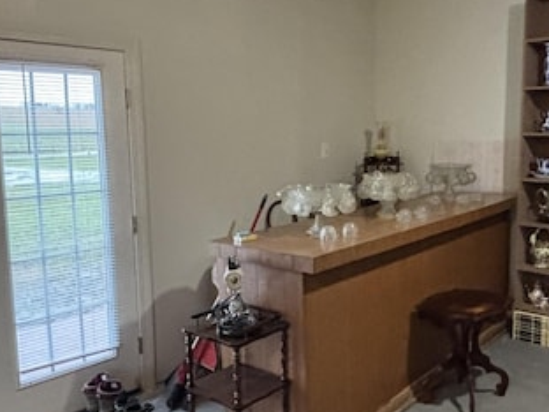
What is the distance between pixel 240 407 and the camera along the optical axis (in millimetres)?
2454

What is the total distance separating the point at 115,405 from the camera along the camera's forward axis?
3044 millimetres

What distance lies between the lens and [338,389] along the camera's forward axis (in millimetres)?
2803

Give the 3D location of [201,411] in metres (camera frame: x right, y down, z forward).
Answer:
(-0.40, 1.12, 3.28)

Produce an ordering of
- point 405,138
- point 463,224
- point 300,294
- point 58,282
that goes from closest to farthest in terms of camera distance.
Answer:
point 300,294 → point 58,282 → point 463,224 → point 405,138

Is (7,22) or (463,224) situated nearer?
(7,22)

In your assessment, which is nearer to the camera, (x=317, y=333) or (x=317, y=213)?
(x=317, y=333)

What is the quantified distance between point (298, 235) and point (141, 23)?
1.48m

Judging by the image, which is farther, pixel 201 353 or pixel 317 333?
pixel 201 353

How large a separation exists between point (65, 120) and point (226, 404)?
5.25ft

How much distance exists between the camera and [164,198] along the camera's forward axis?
139 inches

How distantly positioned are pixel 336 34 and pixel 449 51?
0.86 m

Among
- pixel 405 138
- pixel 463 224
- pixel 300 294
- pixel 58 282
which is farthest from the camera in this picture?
pixel 405 138

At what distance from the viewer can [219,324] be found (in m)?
2.53

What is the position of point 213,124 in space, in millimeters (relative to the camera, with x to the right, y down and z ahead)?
(-377, -506, 3755)

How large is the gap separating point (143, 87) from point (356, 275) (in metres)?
1.57

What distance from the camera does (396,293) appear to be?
3.17 m

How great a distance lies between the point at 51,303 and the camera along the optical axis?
3.05m

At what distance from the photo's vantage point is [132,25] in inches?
130

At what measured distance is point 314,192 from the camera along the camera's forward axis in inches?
115

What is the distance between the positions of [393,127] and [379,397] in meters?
2.52

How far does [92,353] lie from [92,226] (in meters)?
0.69

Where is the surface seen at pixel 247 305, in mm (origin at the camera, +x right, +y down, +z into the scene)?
(-123, 449, 2726)
